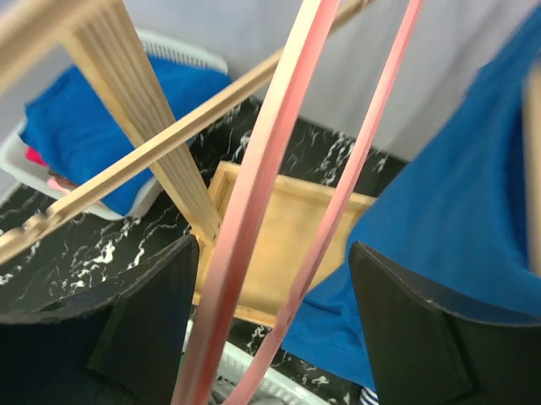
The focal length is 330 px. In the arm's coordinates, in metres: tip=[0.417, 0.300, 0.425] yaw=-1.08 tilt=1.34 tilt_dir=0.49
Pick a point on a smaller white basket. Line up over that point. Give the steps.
Smaller white basket: at (276, 386)
Going straight down, the gripper lands at: (279, 337)
Error right in the picture ≈ -0.002 m
Error up in the picture ≈ -0.063 m
Picture right, in the arm's axes = (cos(yaw), sin(yaw)) = (cos(-1.08), sin(-1.08)) = (0.471, -0.882)
Picture up, in the arm's axes = (-sin(yaw), cos(yaw)) = (0.882, 0.471)
Move = error right × picture right + error up × picture up = -0.002 × (0.471, -0.882) + (-0.063) × (0.882, 0.471) = (-0.057, -0.028) m
New position = tip + move = (0.417, 0.300) + (-0.057, -0.028) = (0.360, 0.272) m
Distance to move = √((-0.057)² + (-0.028)²) = 0.064 m
Lined up to begin with (within 0.02 m)? 0.064 ≥ 0.02, so no
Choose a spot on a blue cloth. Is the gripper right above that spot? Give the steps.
Blue cloth: at (448, 219)
Going straight down, the gripper lands at: (279, 337)
Error right in the picture ≈ 0.142 m
Error up in the picture ≈ 0.060 m
Picture right, in the arm's axes = (cos(yaw), sin(yaw)) = (cos(-1.08), sin(-1.08)) = (0.471, -0.882)
Picture up, in the arm's axes = (-sin(yaw), cos(yaw)) = (0.882, 0.471)
Move = error right × picture right + error up × picture up = 0.142 × (0.471, -0.882) + 0.060 × (0.882, 0.471) = (0.120, -0.097) m
New position = tip + move = (0.417, 0.300) + (0.120, -0.097) = (0.537, 0.203) m
Distance to move = √(0.120² + (-0.097)²) = 0.154 m
Lined up (within 0.02 m)? 0.154 ≥ 0.02, so no
